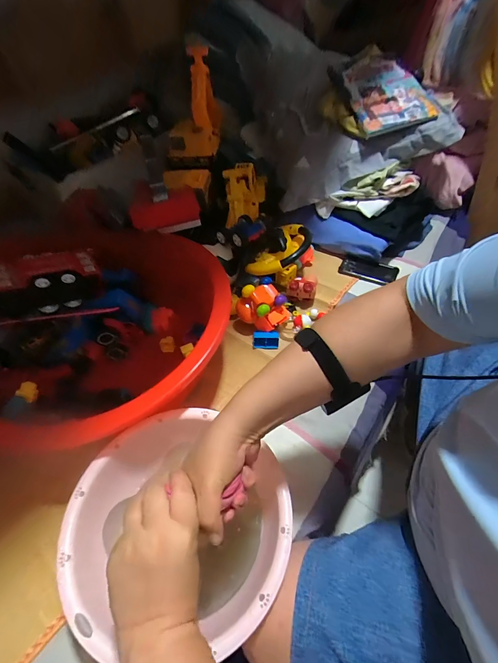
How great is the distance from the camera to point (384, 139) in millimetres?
789

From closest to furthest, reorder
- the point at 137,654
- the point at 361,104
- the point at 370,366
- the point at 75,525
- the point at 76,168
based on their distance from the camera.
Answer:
the point at 137,654
the point at 370,366
the point at 75,525
the point at 361,104
the point at 76,168

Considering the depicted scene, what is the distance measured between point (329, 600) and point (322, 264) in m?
0.716

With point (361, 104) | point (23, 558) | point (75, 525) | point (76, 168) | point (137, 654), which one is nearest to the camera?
point (137, 654)

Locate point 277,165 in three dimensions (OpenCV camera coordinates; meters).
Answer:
(0.100, -0.581, 1.074)

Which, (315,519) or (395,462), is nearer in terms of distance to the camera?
(315,519)

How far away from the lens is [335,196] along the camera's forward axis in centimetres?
81.8

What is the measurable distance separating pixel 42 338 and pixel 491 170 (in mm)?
1208

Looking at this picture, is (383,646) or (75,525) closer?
(383,646)

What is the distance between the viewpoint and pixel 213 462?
33.9cm

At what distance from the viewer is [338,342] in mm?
341

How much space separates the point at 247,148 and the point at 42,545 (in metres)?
1.198

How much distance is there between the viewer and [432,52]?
0.859 m

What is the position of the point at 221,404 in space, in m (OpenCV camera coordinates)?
(-0.057, 0.152, 0.636)

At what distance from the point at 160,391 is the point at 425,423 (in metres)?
0.484

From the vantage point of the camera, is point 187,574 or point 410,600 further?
point 410,600

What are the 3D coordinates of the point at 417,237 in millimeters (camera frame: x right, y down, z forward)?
(486, -272, 886)

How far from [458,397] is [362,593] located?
34.1 centimetres

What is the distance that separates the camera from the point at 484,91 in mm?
897

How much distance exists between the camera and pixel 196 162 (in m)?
1.011

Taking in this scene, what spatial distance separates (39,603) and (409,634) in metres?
0.495

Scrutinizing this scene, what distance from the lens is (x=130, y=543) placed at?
287 millimetres

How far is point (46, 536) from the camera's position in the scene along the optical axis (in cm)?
49.9
